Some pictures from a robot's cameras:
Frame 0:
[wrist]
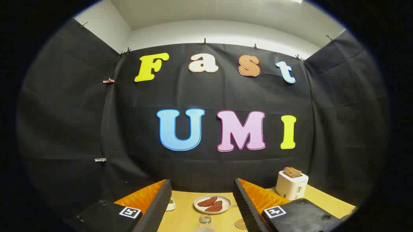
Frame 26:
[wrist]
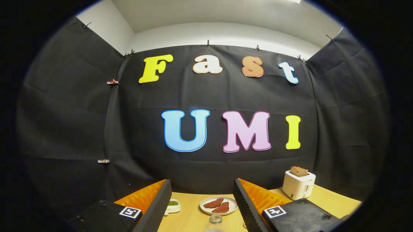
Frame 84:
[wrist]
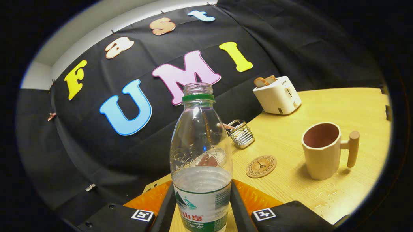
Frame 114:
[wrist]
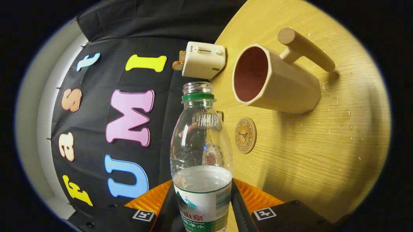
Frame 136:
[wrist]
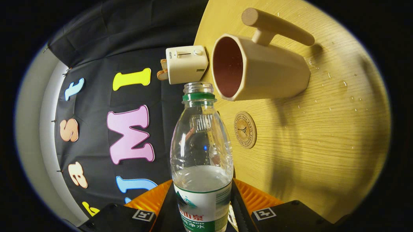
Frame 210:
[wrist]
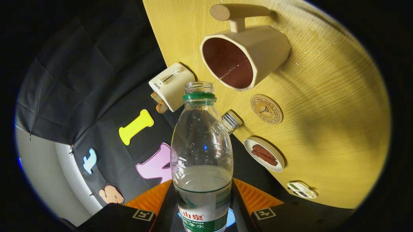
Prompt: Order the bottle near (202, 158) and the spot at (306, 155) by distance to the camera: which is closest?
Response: The bottle near (202, 158) is nearer the lens.

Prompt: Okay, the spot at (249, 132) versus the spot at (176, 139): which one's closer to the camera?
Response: It looks like the spot at (176, 139) is nearer.

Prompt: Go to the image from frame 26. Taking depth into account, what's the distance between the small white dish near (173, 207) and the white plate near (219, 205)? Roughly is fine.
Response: approx 0.24 m

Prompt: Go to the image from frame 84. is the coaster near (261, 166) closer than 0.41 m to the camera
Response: Yes

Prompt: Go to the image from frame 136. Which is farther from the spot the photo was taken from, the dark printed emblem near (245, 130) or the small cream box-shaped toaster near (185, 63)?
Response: The small cream box-shaped toaster, it's more distant.

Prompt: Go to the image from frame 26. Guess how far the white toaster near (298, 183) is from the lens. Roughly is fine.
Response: It's 0.44 m away.

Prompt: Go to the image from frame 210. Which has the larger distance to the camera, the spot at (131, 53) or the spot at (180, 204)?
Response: Looks like the spot at (131, 53).

